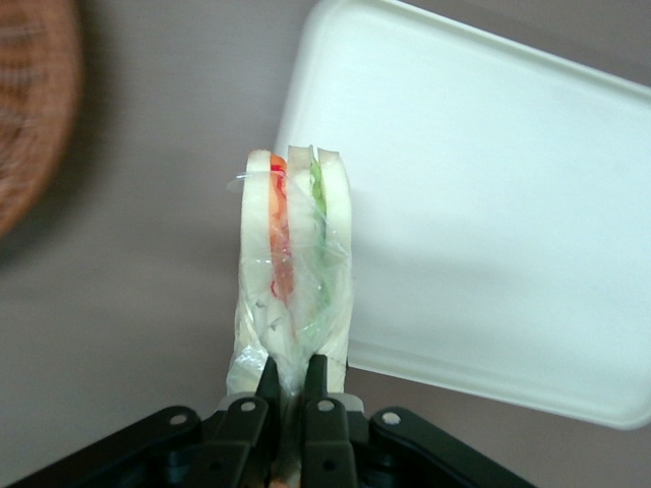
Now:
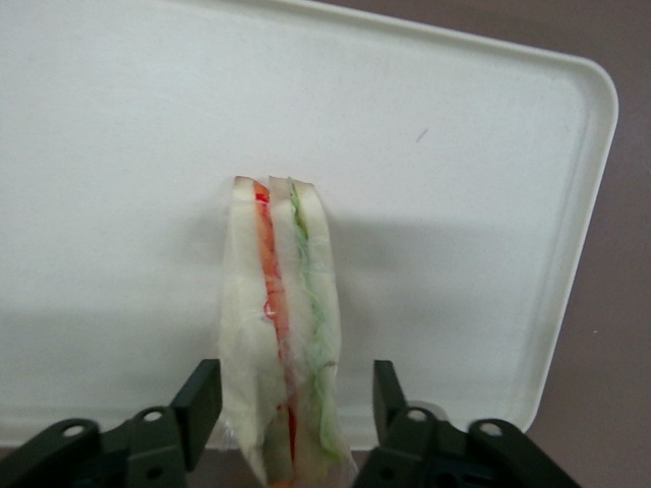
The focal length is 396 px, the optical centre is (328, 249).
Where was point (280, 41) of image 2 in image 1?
[535, 84]
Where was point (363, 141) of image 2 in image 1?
[575, 164]
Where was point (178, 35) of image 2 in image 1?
[467, 70]
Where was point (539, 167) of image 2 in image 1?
out of view
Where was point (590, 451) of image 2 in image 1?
out of view
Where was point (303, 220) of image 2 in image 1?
moved
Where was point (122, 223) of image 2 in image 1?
[393, 198]
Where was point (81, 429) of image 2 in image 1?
on the gripper
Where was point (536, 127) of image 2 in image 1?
out of view
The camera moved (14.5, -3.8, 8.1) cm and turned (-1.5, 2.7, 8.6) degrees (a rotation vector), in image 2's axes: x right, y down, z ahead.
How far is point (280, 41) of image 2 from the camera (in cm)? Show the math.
In image 1: (535, 84)
Lens distortion: small
Without the rotation = (535, 84) rotated by (1.5, -2.7, -8.6) degrees = (487, 48)
Parallax in x = 487 - 280 = 207 px
Pixels from centre = 487 - 328 = 159 px
Depth = (focal length · move right - pixels from centre · move ahead) / parallax = (396 · 14.5 - 159 · 8.1) / 207 = (5742 - 1287.9) / 207 = 4454.1 / 207 = 21.5 cm
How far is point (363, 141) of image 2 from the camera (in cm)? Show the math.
In image 1: (575, 164)
Lens distortion: small
Without the rotation = (575, 164) rotated by (1.5, -2.7, -8.6) degrees = (536, 122)
Parallax in x = 536 - 363 = 173 px
Pixels from centre = 536 - 328 = 208 px
Depth = (focal length · move right - pixels from centre · move ahead) / parallax = (396 · 14.5 - 208 · 8.1) / 173 = (5742 - 1684.8) / 173 = 4057.2 / 173 = 23.5 cm
